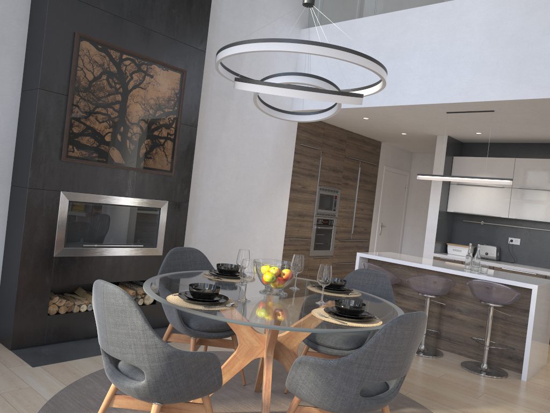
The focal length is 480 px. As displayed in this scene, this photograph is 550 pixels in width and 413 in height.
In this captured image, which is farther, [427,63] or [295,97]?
[427,63]

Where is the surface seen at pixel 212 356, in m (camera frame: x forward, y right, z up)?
(2.09, -0.27, -0.66)

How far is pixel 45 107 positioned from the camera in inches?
139

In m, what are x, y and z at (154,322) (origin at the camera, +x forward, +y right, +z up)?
(4.46, -1.13, -1.08)

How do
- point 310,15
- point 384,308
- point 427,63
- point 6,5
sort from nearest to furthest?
point 384,308 < point 6,5 < point 427,63 < point 310,15

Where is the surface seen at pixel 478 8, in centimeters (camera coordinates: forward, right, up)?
(467, 199, 194)

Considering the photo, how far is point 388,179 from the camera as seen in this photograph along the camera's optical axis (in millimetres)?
8248

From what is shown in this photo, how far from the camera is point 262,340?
9.16 feet

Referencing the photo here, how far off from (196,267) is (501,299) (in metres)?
2.67

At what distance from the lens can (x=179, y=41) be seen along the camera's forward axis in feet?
14.3

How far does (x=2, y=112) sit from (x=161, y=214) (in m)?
1.51

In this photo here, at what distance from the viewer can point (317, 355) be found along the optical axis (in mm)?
3310

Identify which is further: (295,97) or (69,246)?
(69,246)

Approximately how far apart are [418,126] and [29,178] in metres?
4.63

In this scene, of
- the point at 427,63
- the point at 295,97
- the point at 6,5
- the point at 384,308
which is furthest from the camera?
the point at 427,63

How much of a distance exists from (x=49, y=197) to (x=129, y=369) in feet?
6.41

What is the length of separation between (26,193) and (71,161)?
41 centimetres

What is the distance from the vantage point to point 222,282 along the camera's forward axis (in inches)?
117

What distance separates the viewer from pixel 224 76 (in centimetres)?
294

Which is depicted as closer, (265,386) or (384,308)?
(265,386)

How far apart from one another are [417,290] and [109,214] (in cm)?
297

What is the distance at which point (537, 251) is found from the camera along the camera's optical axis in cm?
633

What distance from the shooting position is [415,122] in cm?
600
